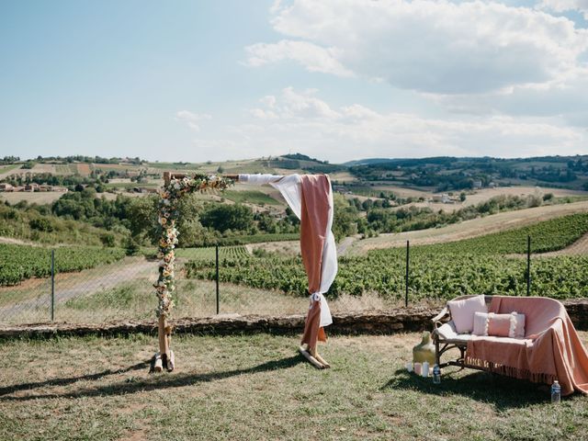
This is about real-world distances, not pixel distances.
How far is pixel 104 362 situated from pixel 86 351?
0.65m

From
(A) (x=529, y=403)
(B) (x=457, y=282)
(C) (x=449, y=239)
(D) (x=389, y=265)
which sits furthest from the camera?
(C) (x=449, y=239)

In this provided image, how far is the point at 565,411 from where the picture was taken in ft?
16.6

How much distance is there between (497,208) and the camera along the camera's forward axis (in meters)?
78.3

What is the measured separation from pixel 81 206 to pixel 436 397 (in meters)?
66.8

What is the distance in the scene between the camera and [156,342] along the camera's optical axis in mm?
8008

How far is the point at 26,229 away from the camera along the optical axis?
44031 mm

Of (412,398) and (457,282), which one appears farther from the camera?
(457,282)

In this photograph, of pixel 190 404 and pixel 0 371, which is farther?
pixel 0 371

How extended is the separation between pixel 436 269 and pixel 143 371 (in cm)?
1495

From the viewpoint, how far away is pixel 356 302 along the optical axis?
1042 cm

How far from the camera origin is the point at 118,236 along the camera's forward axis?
5378 centimetres

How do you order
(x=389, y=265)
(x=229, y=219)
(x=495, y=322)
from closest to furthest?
(x=495, y=322)
(x=389, y=265)
(x=229, y=219)

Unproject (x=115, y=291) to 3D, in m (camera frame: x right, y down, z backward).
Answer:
(-6.95, 2.77, -18.77)

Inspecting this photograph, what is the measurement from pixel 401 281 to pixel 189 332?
360 inches

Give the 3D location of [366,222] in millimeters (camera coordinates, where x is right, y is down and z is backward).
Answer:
(10252, 326, -68625)

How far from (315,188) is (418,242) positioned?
39569 millimetres

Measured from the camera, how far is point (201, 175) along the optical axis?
7309 mm

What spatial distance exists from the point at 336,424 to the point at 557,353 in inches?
108

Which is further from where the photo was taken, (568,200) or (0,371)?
(568,200)

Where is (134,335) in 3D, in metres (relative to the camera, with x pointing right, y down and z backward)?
(-2.69, 1.95, -8.15)

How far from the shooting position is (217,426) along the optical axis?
4789 millimetres

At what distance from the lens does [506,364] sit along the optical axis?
19.2 ft
